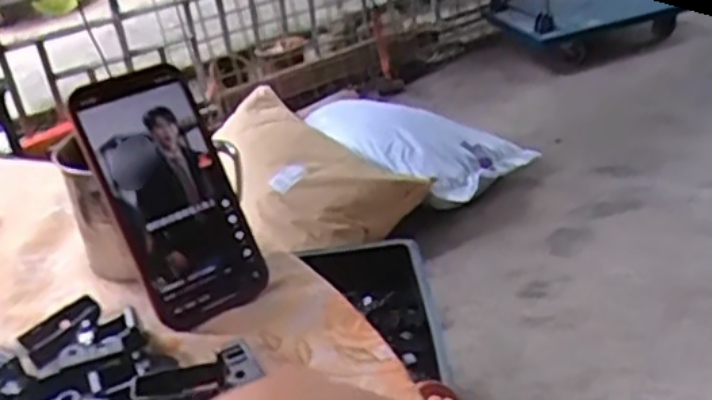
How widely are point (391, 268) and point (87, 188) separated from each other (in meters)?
0.708

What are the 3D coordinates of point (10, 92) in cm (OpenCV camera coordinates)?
(-77.4, -24.1, 169.4)

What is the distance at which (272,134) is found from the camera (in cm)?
153.6

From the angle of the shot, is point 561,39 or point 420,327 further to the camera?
point 561,39

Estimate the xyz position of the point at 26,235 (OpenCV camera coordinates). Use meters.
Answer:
(-0.246, 0.027, 0.564)

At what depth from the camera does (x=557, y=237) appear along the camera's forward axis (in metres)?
1.643

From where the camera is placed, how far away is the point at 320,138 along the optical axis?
5.045 ft

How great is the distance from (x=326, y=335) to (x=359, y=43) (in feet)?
4.139

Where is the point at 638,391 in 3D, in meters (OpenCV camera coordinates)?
(0.533, 0.362, 1.430)

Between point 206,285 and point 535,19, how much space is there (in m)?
0.941

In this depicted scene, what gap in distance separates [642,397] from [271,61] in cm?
105.6

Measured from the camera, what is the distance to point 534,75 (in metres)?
1.475

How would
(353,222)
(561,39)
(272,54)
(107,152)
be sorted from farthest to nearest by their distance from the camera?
(272,54), (353,222), (561,39), (107,152)

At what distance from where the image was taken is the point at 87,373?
41.4 centimetres

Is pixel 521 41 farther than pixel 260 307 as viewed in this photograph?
Yes

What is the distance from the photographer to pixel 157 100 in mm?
459

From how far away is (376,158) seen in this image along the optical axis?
1.490 meters

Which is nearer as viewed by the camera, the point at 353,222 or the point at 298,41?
the point at 353,222

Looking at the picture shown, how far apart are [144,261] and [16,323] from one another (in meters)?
0.103

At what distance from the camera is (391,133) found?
143.2 centimetres

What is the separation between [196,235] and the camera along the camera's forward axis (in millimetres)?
467

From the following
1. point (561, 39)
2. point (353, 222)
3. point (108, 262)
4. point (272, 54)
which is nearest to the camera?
point (108, 262)

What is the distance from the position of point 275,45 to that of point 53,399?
4.649 feet
